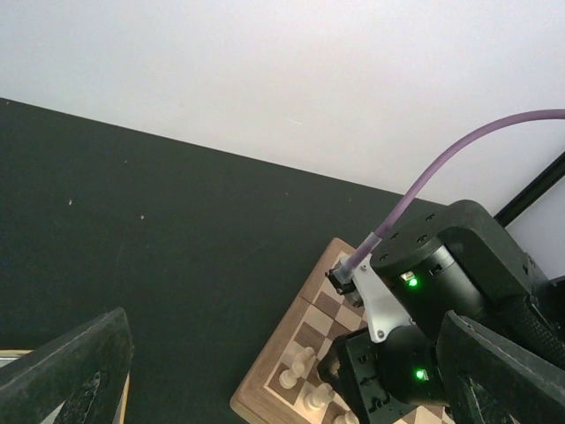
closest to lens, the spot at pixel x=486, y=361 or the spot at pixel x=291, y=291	The spot at pixel x=486, y=361
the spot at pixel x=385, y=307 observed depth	270 mm
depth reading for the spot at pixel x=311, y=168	724 mm
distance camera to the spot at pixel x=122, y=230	419 mm
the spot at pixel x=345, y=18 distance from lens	527 mm
